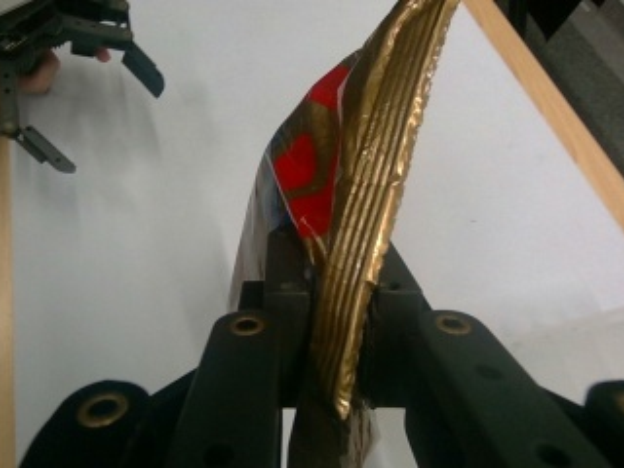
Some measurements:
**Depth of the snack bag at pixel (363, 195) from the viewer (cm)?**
7.9 centimetres

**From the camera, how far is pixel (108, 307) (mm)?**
306 millimetres

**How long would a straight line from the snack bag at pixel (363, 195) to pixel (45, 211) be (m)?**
0.339 metres

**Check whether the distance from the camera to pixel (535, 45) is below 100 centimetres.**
no

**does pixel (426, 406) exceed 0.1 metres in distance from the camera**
no

